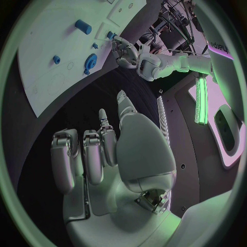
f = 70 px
Query: whats closer to the camera the surface at (x=175, y=122) or the surface at (x=77, y=64)
Use a full sentence.
Result: Between the surface at (x=175, y=122) and the surface at (x=77, y=64), the one more in the foreground is the surface at (x=77, y=64).
Query: How far is the surface at (x=175, y=130) from where the picture was taken (metres)? Use a full sentence.
Result: The range from the camera to the surface at (x=175, y=130) is 1.52 meters.
Query: Estimate the distance between the camera and the surface at (x=161, y=92). [metres] Use a full sentence.
Result: In camera coordinates, the surface at (x=161, y=92) has a depth of 2.49 meters.
Query: What is the distance between the camera and the surface at (x=167, y=117) (metres)? Use a full sentence.
Result: The distance from the camera to the surface at (x=167, y=117) is 1.91 meters.
